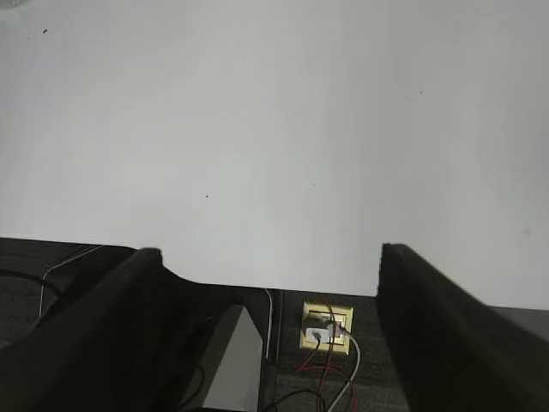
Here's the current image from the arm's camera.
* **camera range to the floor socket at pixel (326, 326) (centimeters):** 96.6
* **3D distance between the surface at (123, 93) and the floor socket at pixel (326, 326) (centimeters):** 78.6
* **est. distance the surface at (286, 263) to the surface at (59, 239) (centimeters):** 17.7
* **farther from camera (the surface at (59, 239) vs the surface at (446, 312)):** surface at (59, 239)
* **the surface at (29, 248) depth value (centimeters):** 101.6
